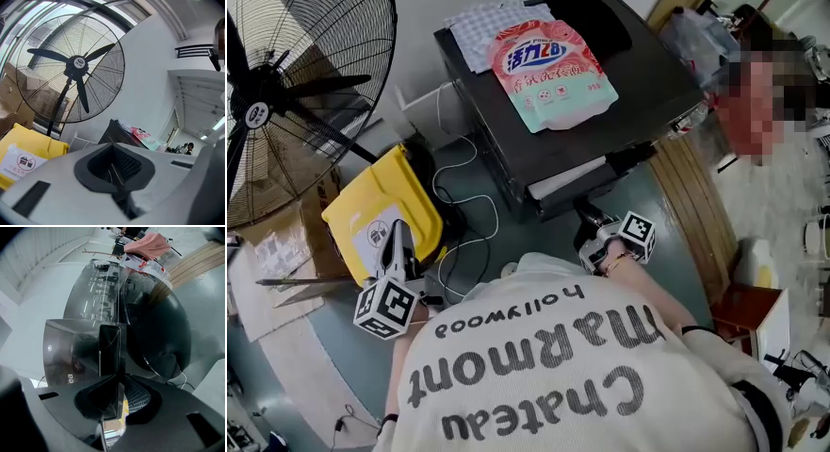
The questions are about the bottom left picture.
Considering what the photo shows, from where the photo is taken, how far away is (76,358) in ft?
0.34

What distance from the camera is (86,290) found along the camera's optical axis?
152 mm

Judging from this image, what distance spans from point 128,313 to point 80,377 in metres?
0.16

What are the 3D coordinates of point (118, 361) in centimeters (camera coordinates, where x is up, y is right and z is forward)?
(-3.7, 0.8, 10.4)

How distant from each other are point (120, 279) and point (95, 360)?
250 mm

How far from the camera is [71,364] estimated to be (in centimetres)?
10.4

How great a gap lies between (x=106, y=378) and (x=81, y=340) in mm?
71

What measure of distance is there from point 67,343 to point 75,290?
15.5cm

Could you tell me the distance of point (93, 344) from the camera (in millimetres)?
107

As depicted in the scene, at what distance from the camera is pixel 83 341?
10.7 cm

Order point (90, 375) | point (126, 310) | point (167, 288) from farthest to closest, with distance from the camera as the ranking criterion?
point (167, 288)
point (126, 310)
point (90, 375)

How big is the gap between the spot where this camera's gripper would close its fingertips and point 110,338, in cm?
5.7

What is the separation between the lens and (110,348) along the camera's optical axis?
0.11 m

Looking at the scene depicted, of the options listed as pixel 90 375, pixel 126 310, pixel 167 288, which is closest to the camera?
pixel 90 375

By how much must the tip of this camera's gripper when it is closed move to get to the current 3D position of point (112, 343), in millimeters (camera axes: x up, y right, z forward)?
(47, -7, 1)

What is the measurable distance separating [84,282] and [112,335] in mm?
190

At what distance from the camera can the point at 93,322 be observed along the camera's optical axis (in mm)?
108

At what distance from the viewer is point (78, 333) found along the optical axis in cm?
10.7

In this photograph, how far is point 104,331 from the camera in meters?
0.11

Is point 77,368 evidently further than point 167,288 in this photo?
No

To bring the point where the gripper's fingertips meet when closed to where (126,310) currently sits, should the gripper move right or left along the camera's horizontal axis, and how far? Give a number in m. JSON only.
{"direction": "right", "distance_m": 0.024}

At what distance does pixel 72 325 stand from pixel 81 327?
0.058 ft

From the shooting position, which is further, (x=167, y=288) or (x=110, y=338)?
(x=167, y=288)

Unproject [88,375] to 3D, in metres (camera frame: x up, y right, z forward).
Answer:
(-0.061, -0.042, 0.104)

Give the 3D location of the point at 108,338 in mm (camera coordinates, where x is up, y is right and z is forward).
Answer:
(2, -7, 108)
